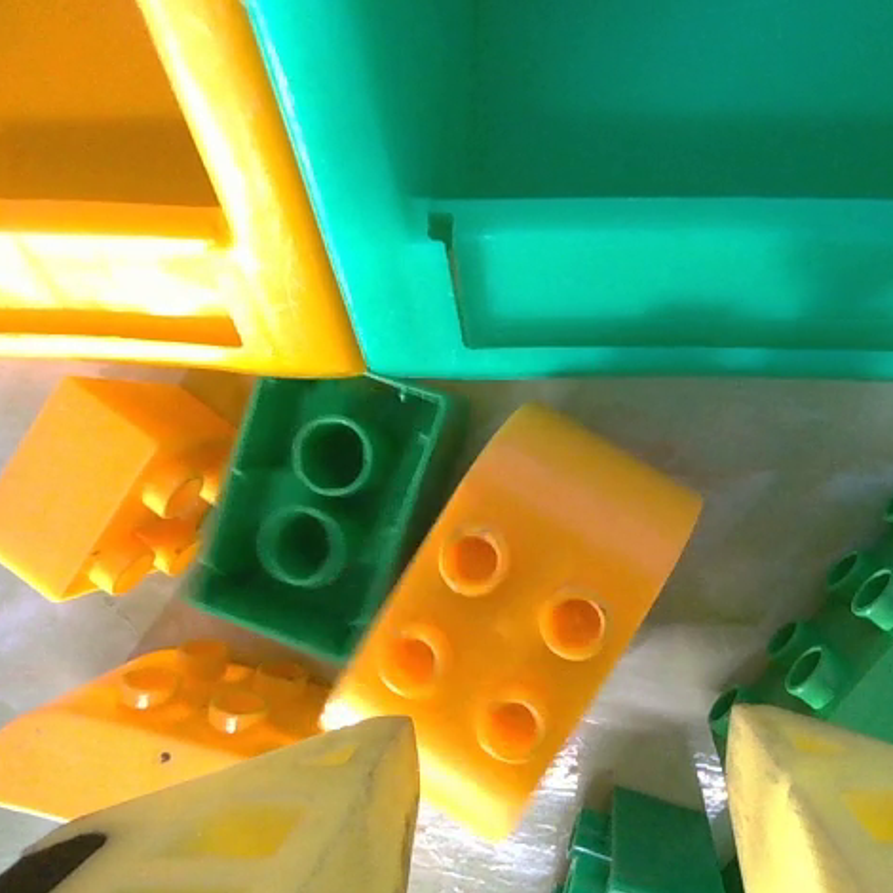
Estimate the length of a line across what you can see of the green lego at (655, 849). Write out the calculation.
Real size ≈ 2.5 cm
Opposite edges: (570, 849), (713, 849)
Size in the image = 713 - 570 = 143 px
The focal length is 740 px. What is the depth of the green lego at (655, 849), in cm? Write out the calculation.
Distance = focal length · real size / size in the image = 740 · 2.5 / 143 = 12.9 cm
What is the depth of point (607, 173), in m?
0.135
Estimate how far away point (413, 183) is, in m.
0.089
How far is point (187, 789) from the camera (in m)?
0.072
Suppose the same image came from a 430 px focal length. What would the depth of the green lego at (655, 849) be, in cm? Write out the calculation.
Distance = focal length · real size / size in the image = 430 · 2.5 / 143 = 7.5 cm
